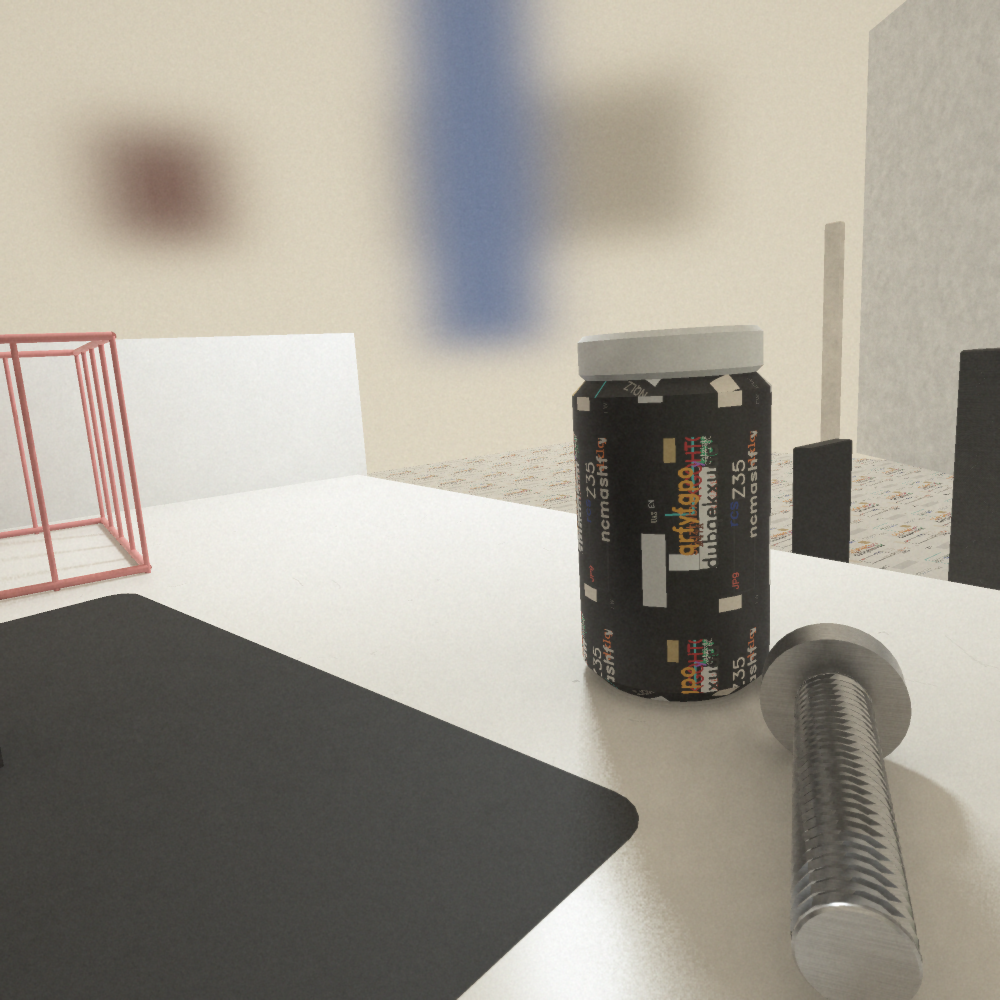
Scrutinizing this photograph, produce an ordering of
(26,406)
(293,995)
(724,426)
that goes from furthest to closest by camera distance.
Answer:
(26,406), (724,426), (293,995)

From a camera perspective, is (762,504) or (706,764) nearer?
(706,764)

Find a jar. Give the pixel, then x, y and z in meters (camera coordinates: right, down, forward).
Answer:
(674,509), at (0.055, 0.003, 0.231)

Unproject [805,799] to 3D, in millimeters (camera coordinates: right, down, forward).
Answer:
(63, 62, 152)

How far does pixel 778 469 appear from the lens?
432.8cm

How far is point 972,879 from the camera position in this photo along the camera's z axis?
0.525 ft

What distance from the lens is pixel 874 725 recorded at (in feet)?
0.60

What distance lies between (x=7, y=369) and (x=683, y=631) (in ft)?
1.92

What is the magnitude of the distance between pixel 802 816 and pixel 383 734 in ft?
0.45

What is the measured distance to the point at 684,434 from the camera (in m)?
0.23

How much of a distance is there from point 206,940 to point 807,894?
122 mm

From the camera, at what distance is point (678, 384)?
226mm

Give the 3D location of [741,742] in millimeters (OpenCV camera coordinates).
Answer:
(73, 73, 221)

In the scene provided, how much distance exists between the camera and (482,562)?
0.44 meters

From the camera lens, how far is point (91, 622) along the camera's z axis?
0.37 metres

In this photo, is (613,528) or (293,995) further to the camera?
(613,528)

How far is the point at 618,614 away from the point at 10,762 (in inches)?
7.98

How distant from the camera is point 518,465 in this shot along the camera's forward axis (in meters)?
5.15
